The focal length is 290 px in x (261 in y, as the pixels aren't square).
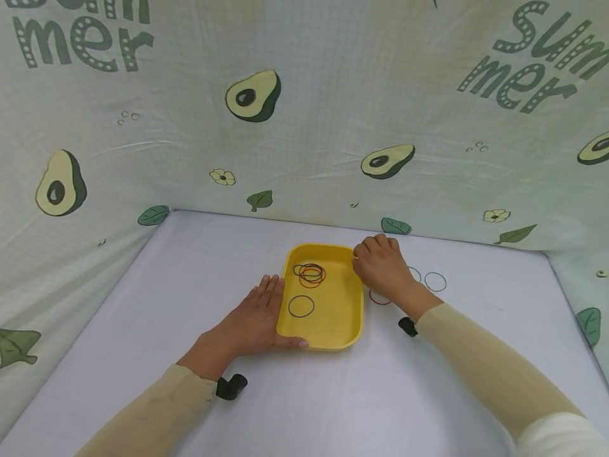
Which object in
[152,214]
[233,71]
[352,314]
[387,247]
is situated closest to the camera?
[233,71]

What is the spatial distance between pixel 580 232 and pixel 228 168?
796 mm

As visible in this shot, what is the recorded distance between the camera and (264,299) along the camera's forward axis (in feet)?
1.770

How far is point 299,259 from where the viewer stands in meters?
0.674

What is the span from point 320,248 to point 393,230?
20.9 cm

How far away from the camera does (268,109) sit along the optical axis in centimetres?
51.3

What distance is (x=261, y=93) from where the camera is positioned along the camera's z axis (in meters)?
0.489

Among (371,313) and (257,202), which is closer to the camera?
(371,313)

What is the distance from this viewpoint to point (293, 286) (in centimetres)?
64.0

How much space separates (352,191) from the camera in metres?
0.641

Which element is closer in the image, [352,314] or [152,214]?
[352,314]

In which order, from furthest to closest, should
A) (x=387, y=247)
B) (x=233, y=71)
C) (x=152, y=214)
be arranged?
(x=152, y=214)
(x=387, y=247)
(x=233, y=71)

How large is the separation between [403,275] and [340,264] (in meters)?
0.202

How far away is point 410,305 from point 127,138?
58.4cm

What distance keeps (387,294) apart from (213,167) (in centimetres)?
46.5

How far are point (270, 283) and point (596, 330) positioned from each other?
25.52 inches

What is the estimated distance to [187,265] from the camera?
0.684 meters

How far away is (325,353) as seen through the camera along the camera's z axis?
20.96 inches

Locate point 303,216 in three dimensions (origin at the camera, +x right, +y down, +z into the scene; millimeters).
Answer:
(0, -35, 749)

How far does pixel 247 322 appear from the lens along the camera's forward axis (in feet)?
1.521

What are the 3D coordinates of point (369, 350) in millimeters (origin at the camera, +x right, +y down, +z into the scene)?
(120, 250, 528)

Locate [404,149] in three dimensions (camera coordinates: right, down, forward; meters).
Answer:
(0.185, -0.162, 0.521)

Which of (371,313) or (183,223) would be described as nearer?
(371,313)
